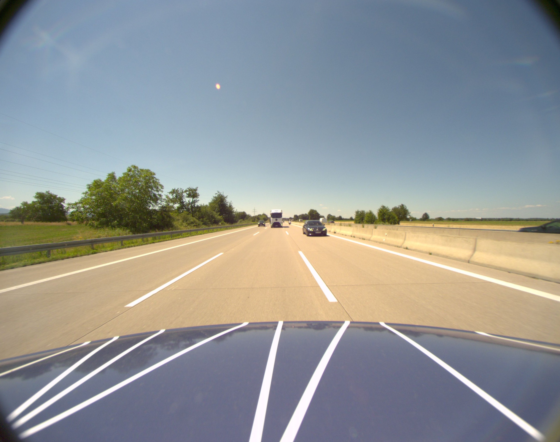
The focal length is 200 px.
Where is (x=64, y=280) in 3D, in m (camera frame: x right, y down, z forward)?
(-6.58, 1.75, 5.98)

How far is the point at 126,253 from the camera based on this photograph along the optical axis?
11.0 m

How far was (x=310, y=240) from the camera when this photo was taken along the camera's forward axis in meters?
15.3

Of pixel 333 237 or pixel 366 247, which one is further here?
pixel 333 237

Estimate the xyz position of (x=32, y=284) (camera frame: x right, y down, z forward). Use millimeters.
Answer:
(-7127, 1767, 5627)

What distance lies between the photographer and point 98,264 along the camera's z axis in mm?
8209

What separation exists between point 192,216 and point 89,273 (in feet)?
159

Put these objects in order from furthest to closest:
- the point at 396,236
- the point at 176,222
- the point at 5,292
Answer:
1. the point at 176,222
2. the point at 396,236
3. the point at 5,292

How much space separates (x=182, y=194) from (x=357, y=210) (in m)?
58.7

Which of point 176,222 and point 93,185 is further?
point 176,222

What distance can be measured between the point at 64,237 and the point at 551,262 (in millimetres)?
48710

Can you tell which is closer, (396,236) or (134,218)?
(396,236)

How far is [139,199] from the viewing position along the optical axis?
1050 inches

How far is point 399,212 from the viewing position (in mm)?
73608

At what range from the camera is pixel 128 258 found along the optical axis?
9.31m

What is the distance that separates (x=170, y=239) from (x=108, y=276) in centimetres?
1500

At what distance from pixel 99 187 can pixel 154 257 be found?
1066 inches

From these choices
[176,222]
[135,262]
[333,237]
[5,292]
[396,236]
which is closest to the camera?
[5,292]

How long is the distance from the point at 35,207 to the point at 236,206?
77.2 meters

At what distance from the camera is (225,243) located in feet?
47.9

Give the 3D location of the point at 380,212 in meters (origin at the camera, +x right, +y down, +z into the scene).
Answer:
(28.19, -3.19, 55.89)

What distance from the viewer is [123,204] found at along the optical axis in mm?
30008

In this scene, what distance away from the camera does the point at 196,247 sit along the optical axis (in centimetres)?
1278
